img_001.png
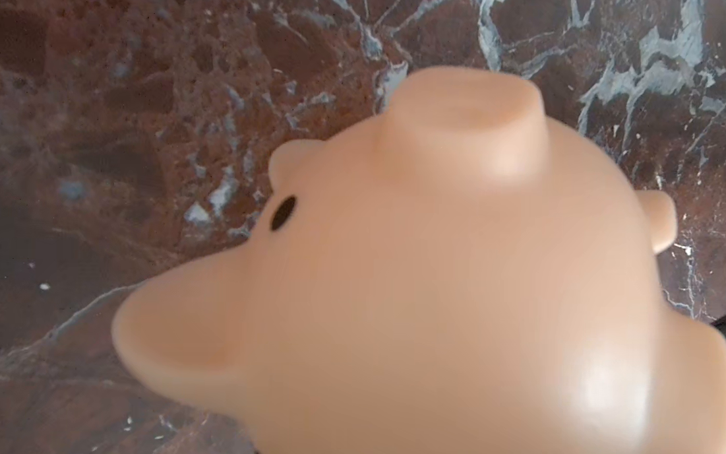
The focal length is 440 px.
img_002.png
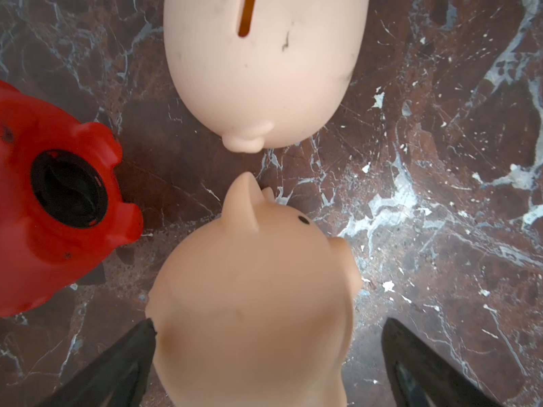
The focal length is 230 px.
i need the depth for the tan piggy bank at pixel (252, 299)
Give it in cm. About 9.7 cm.
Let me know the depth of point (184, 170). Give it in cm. 18.4 cm, roughly.
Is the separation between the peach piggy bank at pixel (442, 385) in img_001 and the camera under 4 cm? No
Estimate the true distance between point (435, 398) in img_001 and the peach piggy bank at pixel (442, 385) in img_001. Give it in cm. About 0.2 cm.
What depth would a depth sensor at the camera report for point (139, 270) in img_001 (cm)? Point (139, 270) in img_001 sits about 14.8 cm away.
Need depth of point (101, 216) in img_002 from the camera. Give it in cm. Point (101, 216) in img_002 sits about 14.2 cm away.
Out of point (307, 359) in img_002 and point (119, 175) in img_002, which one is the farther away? Point (119, 175) in img_002 is farther.
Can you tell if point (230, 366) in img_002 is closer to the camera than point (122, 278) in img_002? Yes
